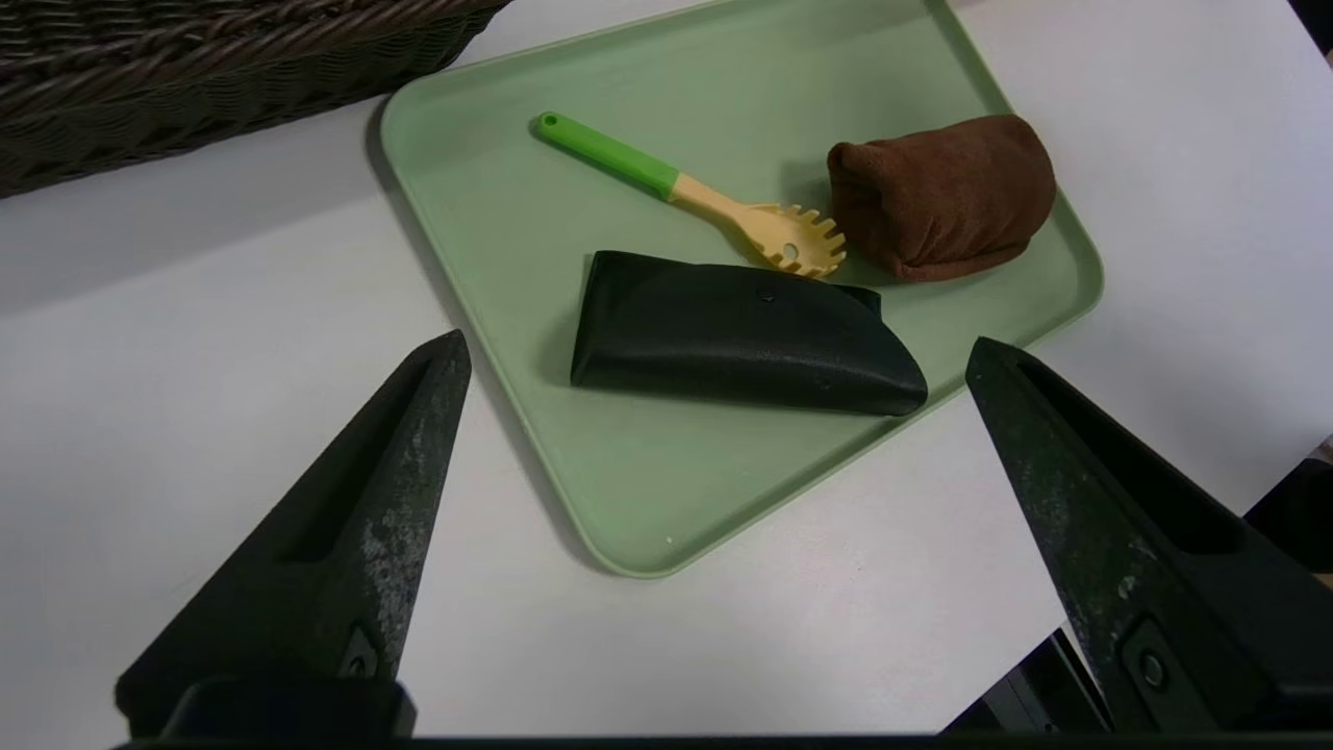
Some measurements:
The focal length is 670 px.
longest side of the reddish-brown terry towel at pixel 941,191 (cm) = 12.5
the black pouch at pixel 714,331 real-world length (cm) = 16.3
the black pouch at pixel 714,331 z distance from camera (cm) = 31.1
